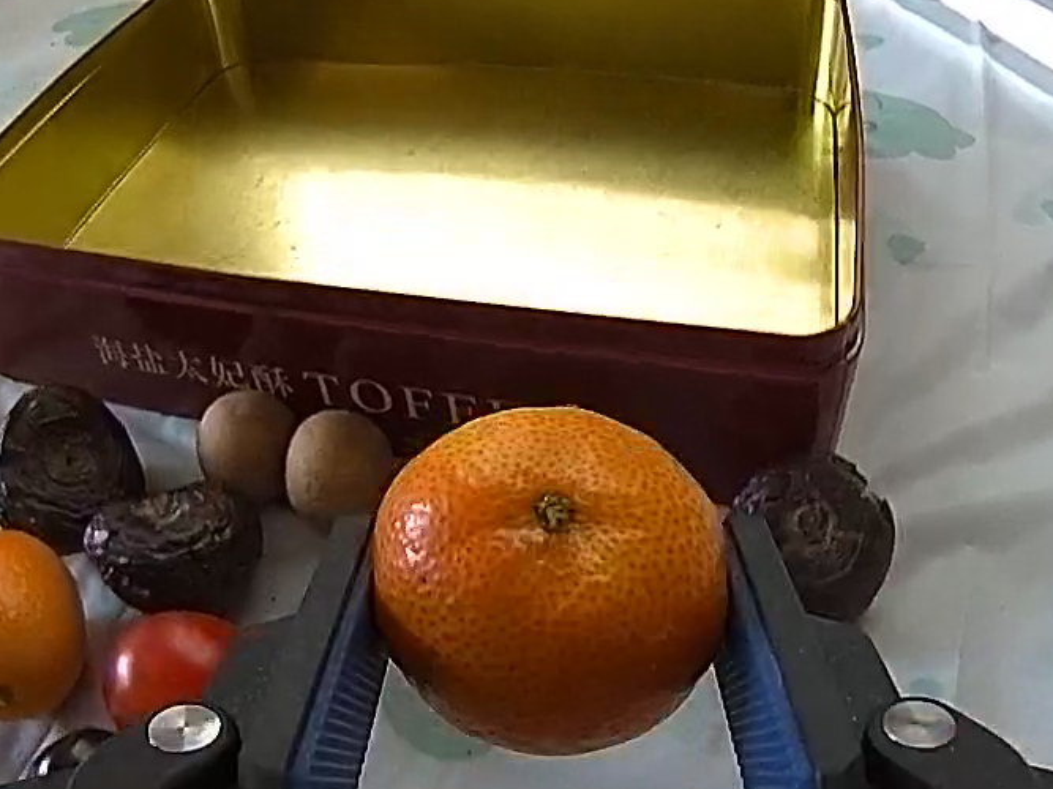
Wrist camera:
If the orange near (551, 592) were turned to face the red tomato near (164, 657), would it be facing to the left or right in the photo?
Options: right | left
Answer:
left
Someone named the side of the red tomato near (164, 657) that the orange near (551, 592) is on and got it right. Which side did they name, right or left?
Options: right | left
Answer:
right
